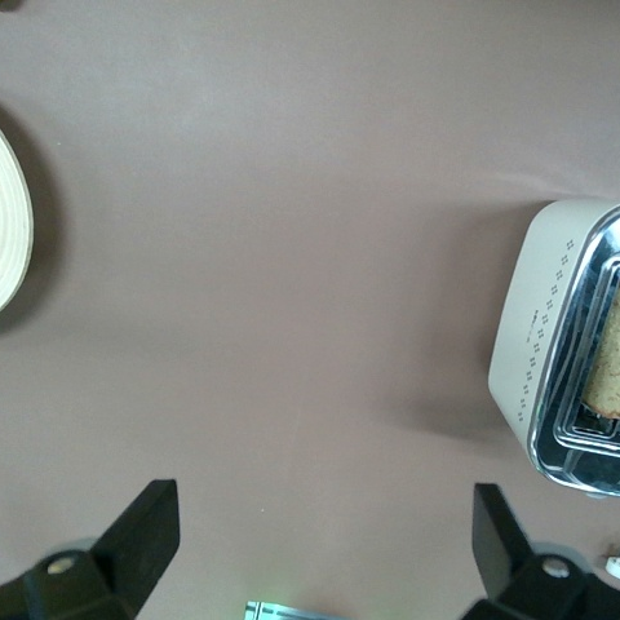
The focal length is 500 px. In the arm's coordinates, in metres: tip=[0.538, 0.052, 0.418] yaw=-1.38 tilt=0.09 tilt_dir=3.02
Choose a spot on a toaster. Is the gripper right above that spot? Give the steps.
Toaster: pixel (534, 349)
Spot straight below the gripper: (360, 291)
Offset right in the image ≈ 0.158 m
Offset up in the image ≈ -0.032 m
Image right, in the arm's axes = (cos(yaw), sin(yaw)) = (cos(-1.38), sin(-1.38)) = (0.190, -0.982)
Image up, in the arm's axes = (-sin(yaw), cos(yaw)) = (0.982, 0.190)
Move = offset right × image right + offset up × image up = 0.158 × (0.190, -0.982) + (-0.032) × (0.982, 0.190) = (-0.001, -0.161) m
Goal = tip + move = (0.538, 0.052) + (-0.001, -0.161) = (0.537, -0.109) m
Length of the move = √((-0.001)² + (-0.161)²) = 0.161 m
Lined up (within 0.02 m)? 0.161 ≥ 0.02, so no
